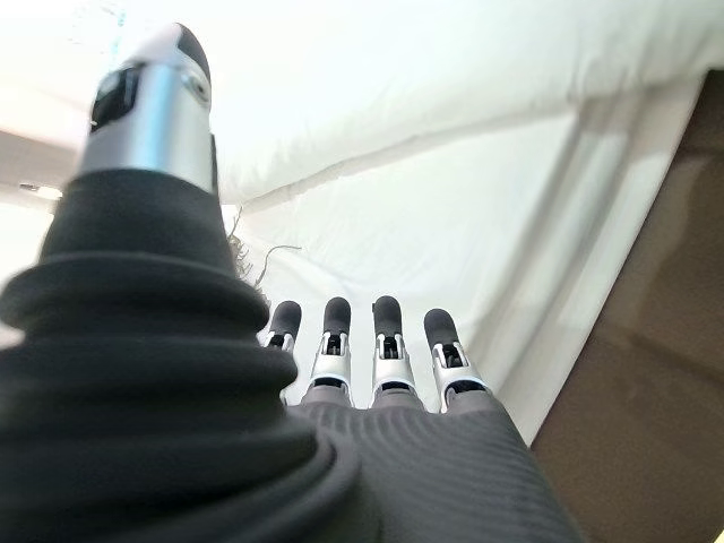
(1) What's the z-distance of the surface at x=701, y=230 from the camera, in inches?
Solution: Somewhere near 14.4 inches.
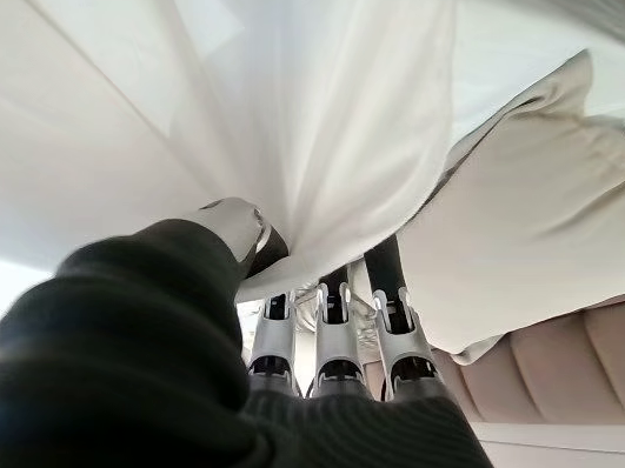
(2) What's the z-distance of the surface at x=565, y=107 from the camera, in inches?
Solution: Somewhere near 17.3 inches.
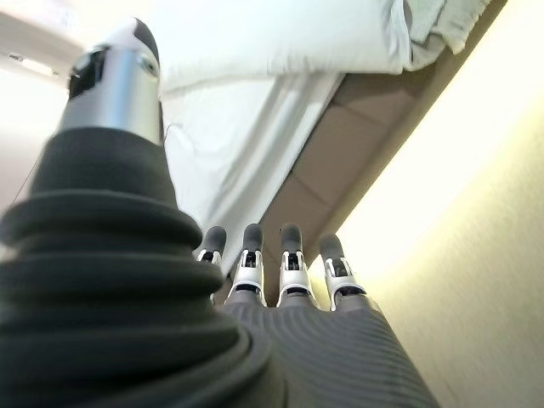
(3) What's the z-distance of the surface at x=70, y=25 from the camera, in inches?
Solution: Somewhere near 96.7 inches.
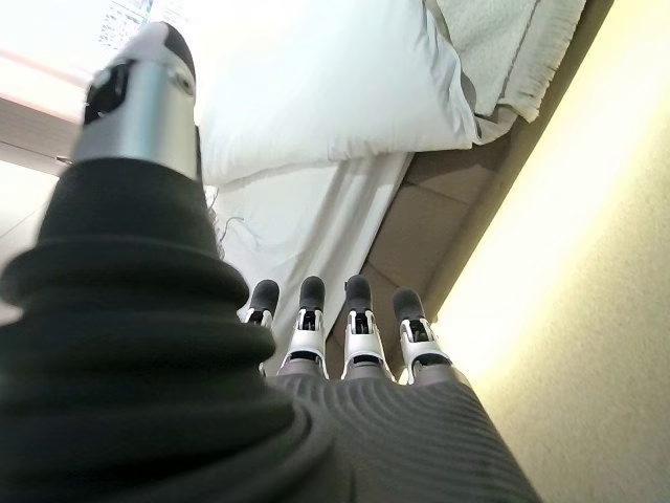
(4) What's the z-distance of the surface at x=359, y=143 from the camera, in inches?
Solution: Somewhere near 24.1 inches.
